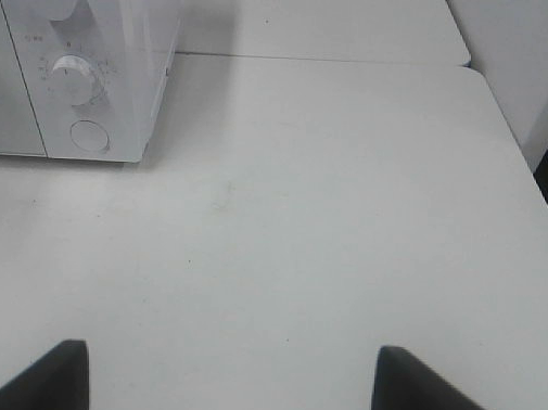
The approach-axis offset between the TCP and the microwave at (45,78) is 15.2 in.
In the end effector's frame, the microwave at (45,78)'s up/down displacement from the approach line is 1.4 in up.
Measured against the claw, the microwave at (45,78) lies left.
